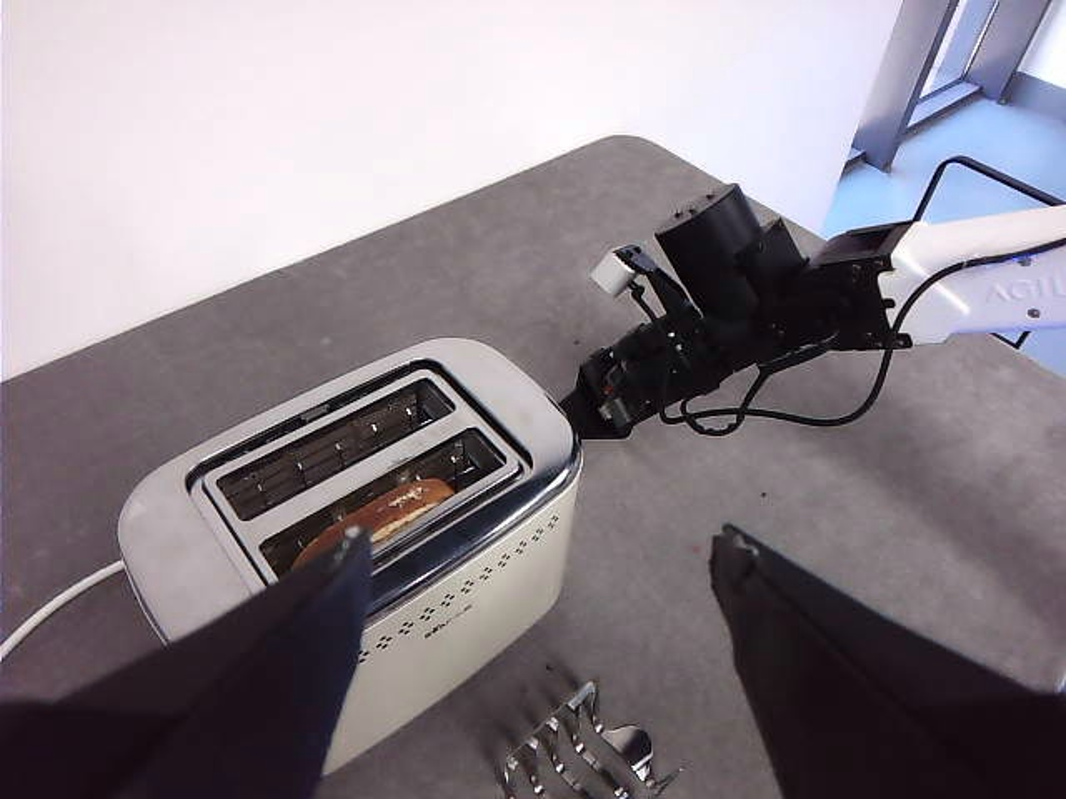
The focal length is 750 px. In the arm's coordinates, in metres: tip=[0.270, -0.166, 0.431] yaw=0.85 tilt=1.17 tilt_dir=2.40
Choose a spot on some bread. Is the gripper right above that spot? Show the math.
Bread: at (387, 515)
Going straight down, the gripper lands: below the image
Gap right in the image ≈ -0.080 m
Gap up in the image ≈ 0.188 m
Image right, in the arm's axes = (cos(yaw), sin(yaw)) = (cos(0.85), sin(0.85)) = (0.660, 0.751)
Image up, in the arm's axes = (-sin(yaw), cos(yaw)) = (-0.751, 0.660)
Move = gap right × image right + gap up × image up = -0.080 × (0.660, 0.751) + 0.188 × (-0.751, 0.660) = (-0.194, 0.064) m
New position = tip + move = (0.270, -0.166) + (-0.194, 0.064) = (0.076, -0.102) m
Distance to move = √((-0.194)² + 0.064²) = 0.204 m
Lined up (within 0.02 m)? 0.204 ≥ 0.02, so no
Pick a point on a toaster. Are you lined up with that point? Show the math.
Toaster: at (217, 525)
Going straight down, the gripper lands: below the image
Gap right in the image ≈ -0.169 m
Gap up in the image ≈ 0.175 m
Image right, in the arm's axes = (cos(yaw), sin(yaw)) = (cos(0.85), sin(0.85)) = (0.660, 0.751)
Image up, in the arm's axes = (-sin(yaw), cos(yaw)) = (-0.751, 0.660)
Move = gap right × image right + gap up × image up = -0.169 × (0.660, 0.751) + 0.175 × (-0.751, 0.660) = (-0.243, -0.011) m
New position = tip + move = (0.270, -0.166) + (-0.243, -0.011) = (0.027, -0.177) m
Distance to move = √((-0.243)² + (-0.011)²) = 0.243 m
Lined up (within 0.02 m)? 0.243 ≥ 0.02, so no
